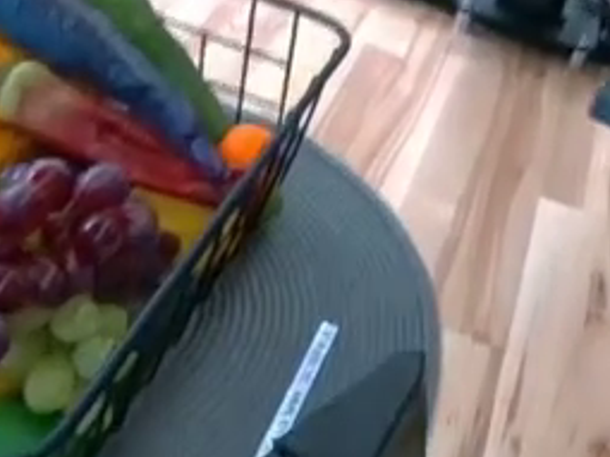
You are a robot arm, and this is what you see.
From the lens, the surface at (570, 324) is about 0.45 m away.
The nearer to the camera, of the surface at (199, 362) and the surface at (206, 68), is the surface at (199, 362).
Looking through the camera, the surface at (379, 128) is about 0.57 m away.
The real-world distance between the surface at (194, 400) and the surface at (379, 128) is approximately 0.25 m.
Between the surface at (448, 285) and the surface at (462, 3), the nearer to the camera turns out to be the surface at (448, 285).
